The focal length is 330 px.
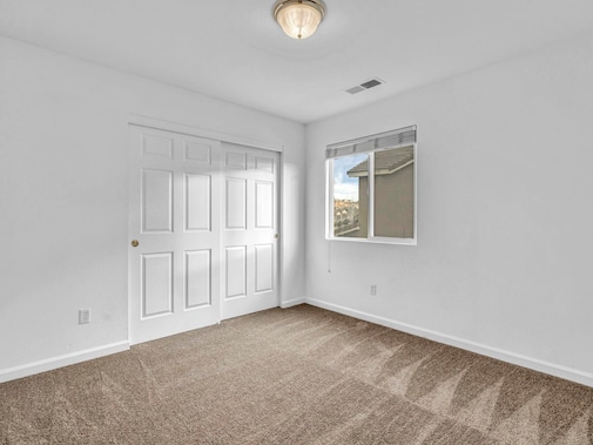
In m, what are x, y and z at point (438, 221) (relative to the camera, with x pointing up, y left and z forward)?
(0.01, -1.33, 3.13)

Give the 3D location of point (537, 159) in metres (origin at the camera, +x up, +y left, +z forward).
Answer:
(0.48, -1.81, 2.53)

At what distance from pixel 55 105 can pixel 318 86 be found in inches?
86.6

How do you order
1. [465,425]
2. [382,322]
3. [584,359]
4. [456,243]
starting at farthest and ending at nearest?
[382,322], [456,243], [584,359], [465,425]

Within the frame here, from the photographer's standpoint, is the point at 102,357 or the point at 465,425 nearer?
the point at 465,425

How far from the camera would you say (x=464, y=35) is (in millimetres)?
2339

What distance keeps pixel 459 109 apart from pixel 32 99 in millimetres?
3440

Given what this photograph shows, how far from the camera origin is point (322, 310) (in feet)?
13.6

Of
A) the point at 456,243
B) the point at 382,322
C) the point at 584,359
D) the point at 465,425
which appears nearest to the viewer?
the point at 465,425

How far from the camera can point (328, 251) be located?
4.18 m

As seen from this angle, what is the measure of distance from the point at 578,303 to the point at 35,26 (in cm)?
419

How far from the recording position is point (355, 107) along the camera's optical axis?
149 inches

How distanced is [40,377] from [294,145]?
340 centimetres

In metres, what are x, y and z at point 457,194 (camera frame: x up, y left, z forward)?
(0.25, -1.44, 3.00)

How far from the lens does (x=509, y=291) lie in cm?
269

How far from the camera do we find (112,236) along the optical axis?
2831 millimetres

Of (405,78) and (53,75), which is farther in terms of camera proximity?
(405,78)

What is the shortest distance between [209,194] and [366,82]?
1916mm

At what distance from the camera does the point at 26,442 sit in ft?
5.62

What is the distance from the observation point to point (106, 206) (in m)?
2.80

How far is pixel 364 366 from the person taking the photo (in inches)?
103

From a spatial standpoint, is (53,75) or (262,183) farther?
(262,183)

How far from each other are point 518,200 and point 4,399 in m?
3.86
